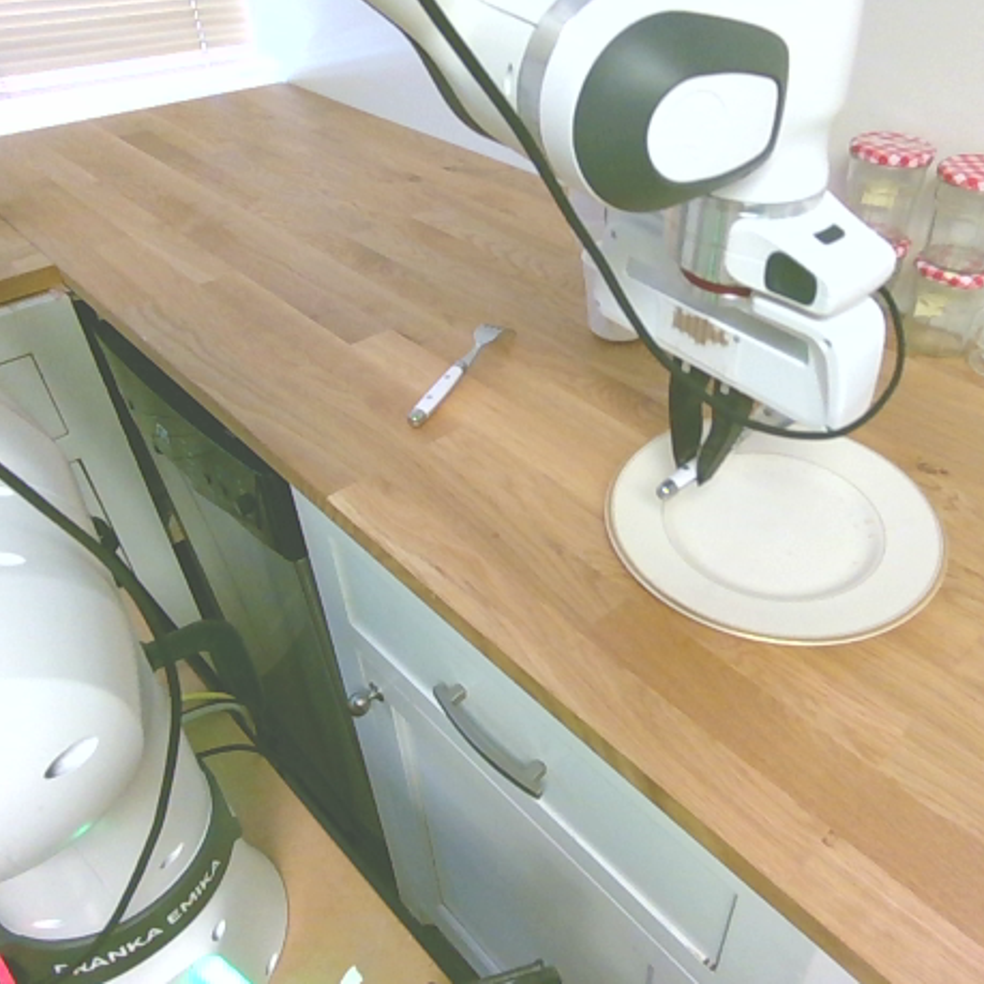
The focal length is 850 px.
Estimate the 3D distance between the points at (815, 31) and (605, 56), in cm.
11.2
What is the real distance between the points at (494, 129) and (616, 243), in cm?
13.5
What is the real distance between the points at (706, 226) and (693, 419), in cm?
15.7
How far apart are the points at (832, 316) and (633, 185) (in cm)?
13.8
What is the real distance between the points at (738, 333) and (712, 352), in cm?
2.6
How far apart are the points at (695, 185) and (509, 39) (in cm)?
10.8
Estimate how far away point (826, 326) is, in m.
0.445
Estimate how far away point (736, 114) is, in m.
0.364
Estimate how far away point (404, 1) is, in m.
0.383
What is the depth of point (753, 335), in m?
0.493
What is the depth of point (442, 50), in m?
0.409
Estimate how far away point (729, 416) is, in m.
0.547
